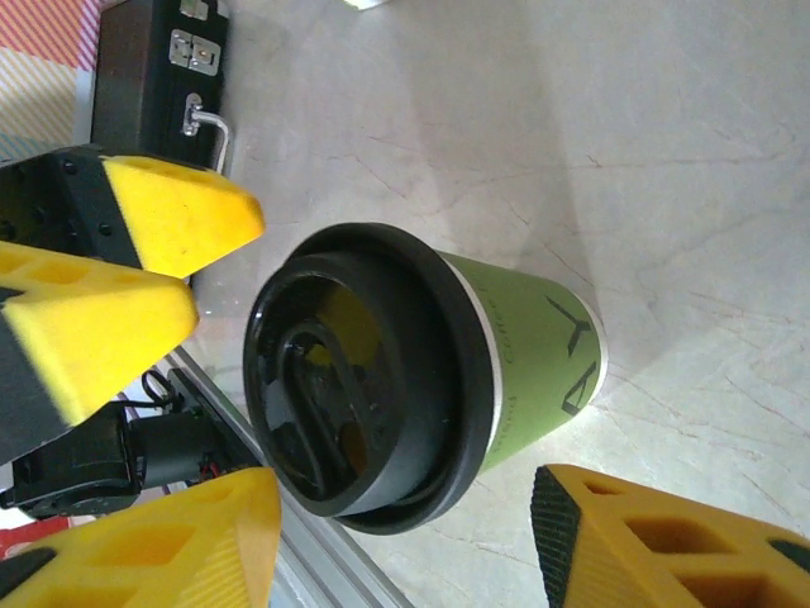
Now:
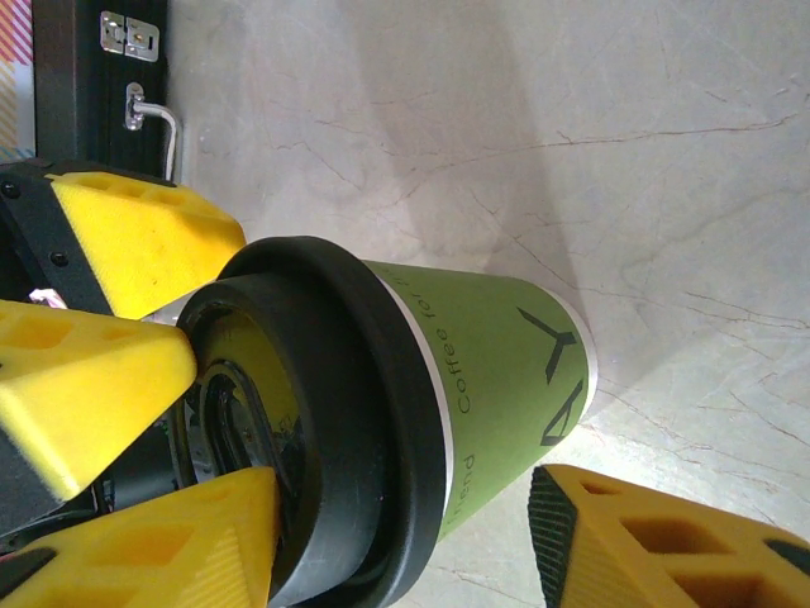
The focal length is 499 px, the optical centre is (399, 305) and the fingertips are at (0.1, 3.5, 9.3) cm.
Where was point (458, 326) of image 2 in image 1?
[503, 299]
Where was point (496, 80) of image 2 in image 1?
[536, 111]
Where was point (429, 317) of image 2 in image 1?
[483, 290]
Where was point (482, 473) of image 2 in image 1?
[520, 417]
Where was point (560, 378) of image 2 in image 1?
[578, 354]
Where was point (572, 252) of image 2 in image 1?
[595, 257]
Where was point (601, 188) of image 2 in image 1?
[622, 204]
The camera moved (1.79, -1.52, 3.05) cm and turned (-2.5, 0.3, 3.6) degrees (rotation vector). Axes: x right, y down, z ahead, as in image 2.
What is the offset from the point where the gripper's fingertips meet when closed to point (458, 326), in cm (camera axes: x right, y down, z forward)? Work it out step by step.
In image 1: (503, 299)
Lens distortion: small
With the camera's turn undone = (503, 299) rotated by (2.5, -0.3, -3.6) degrees = (499, 271)
Disparity in y = 271 − 326 = -55 px
Pixels from centre = 271 − 305 = -34 px
Depth = (focal length × move down − pixels from centre × move ahead) ÷ disparity = (499 × (-1.52) − (-34) × 3.05) ÷ (-55) = (-758.48 − (-103.7)) ÷ (-55) = -654.78 ÷ (-55) = 11.9 cm
Right of the camera = (x − centre x) × depth ÷ focal length = (458 − 399) × 11.9 ÷ 499 = 1.4 cm
Down from the camera = (y − centre y) × depth ÷ focal length = (326 − 305) × 11.9 ÷ 499 = 0.5 cm
From the fingertips = (right, down, depth) − fingertips = (1.4, 0.5, 11.9) − (0.1, 3.5, 9.3) = (1.3, -3.0, 2.6) cm
Between the fingers? no
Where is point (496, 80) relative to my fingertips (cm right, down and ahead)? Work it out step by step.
In image 1: (536, 111)
Lens distortion: small
With the camera's turn undone = (536, 111) rotated by (2.5, -0.3, -3.6) degrees = (522, 77)
Disparity in x = 522 − 496 = 26 px
Pixels from centre = 522 − 399 = 123 px
Depth = (focal length × move right − pixels from centre × move ahead) ÷ disparity = (499 × 1.79 − 123 × 3.05) ÷ 26 = (893.21 − 375.15) ÷ 26 = 518.06 ÷ 26 = 19.9 cm
Right of the camera = (x − centre x) × depth ÷ focal length = (496 − 399) × 19.9 ÷ 499 = 3.9 cm
Down from the camera = (y − centre y) × depth ÷ focal length = (80 − 305) × 19.9 ÷ 499 = -9.0 cm
From the fingertips = (right, down, depth) − fingertips = (3.9, -9.0, 19.9) − (0.1, 3.5, 9.3) = (3.8, -12.5, 10.6) cm
Between the fingers? no
